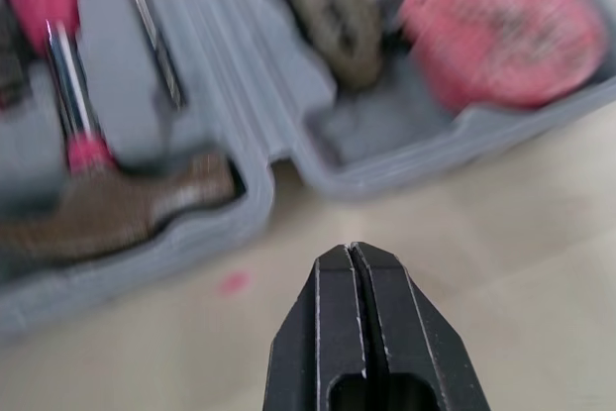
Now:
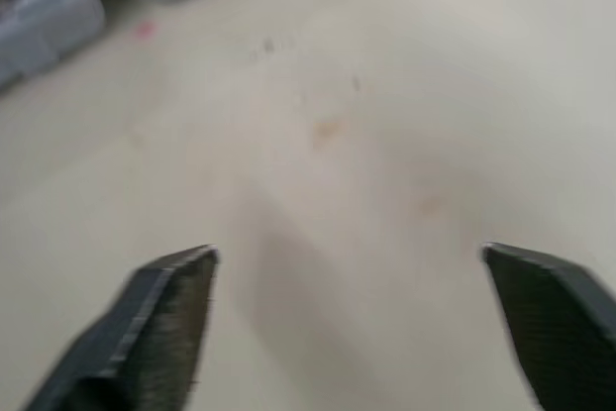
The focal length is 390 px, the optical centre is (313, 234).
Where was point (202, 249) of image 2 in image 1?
moved
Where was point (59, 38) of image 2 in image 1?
[229, 242]
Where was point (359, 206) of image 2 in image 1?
out of view
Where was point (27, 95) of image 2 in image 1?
[170, 300]
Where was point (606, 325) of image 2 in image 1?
on the gripper
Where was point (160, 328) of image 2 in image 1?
on the gripper
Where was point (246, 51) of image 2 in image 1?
[456, 297]
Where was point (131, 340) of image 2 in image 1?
on the gripper
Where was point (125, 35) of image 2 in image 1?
[304, 236]
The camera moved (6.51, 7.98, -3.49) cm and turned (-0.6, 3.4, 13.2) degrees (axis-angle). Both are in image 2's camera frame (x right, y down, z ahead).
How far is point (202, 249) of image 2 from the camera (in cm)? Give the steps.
Same point in image 1: it moved, so can't triangulate
Estimated depth: about 9.4 cm
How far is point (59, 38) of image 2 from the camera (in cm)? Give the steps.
Same point in image 1: (229, 242)
Lens distortion: small
With the camera's turn undone = (229, 242) rotated by (0.6, -3.4, -13.2) degrees = (208, 260)
Shift in y = 260 - 38 = 222 px
Pixels from centre = 260 - 234 = 26 px
Depth = (focal length * move down - pixels from centre * move ahead) / shift = (390 * 7.98 - 26 * (-3.49)) / 222 = (3112.2 - (-90.74)) / 222 = 3202.94 / 222 = 14.4 cm
